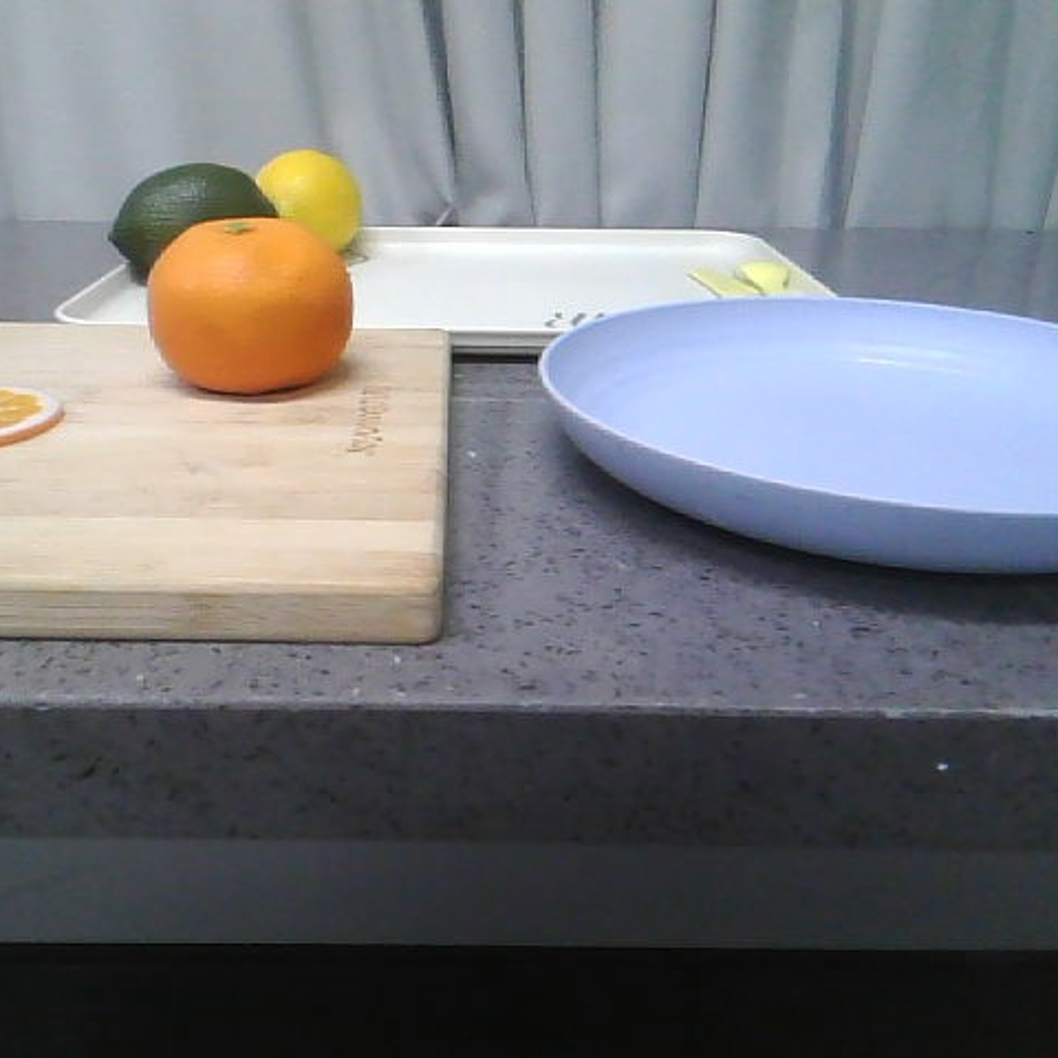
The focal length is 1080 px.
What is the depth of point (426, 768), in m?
0.250
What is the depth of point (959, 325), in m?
0.438
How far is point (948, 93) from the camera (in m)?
0.801
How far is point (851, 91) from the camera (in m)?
0.821
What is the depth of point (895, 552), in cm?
27.3
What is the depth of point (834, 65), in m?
0.813
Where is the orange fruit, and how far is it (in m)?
(239, 305), 0.362 m
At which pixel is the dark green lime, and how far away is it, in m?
(168, 201), 0.584 m
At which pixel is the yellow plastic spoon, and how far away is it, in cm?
(765, 276), 60.1 cm
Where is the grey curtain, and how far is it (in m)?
(441, 113), 0.799 m
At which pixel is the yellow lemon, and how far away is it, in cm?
(307, 188), 63.8 cm
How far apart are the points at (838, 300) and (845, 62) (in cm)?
46.2
